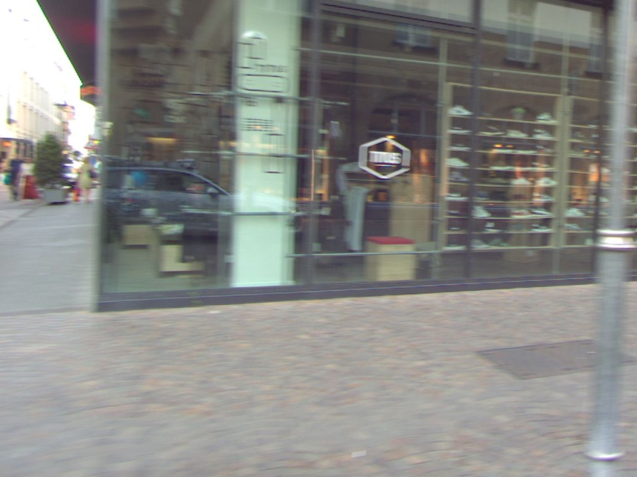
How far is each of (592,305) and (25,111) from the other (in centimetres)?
8493

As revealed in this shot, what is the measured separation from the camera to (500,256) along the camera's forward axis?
30.9ft

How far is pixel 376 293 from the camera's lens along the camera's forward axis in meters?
6.94

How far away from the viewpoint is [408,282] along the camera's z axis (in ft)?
22.8

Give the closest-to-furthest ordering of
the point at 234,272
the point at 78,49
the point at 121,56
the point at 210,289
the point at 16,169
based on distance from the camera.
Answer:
the point at 121,56 → the point at 210,289 → the point at 234,272 → the point at 78,49 → the point at 16,169

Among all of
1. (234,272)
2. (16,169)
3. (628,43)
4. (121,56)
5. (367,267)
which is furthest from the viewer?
(16,169)

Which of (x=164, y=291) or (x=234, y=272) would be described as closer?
(x=164, y=291)

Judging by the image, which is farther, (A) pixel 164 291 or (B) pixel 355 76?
(B) pixel 355 76

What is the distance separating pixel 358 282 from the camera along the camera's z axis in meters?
6.82

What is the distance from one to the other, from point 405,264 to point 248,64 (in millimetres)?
2900

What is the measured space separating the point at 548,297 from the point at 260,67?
13.6ft

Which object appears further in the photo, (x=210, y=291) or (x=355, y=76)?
(x=355, y=76)

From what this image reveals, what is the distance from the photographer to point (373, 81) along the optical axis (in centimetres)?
1712

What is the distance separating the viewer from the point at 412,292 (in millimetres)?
6935

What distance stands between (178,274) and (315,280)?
5.66 ft

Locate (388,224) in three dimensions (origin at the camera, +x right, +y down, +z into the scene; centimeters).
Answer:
(102, -18, 856)

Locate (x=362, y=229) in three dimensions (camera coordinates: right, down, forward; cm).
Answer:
(63, -12, 843)

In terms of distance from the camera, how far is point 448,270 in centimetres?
745

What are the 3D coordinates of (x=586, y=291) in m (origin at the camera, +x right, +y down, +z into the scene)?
(3.38, 0.65, 7.20)

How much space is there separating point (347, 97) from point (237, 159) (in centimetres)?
1083

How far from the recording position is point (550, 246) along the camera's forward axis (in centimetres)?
761

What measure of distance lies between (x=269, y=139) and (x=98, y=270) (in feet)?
7.99

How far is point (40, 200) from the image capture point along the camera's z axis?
21.4 meters
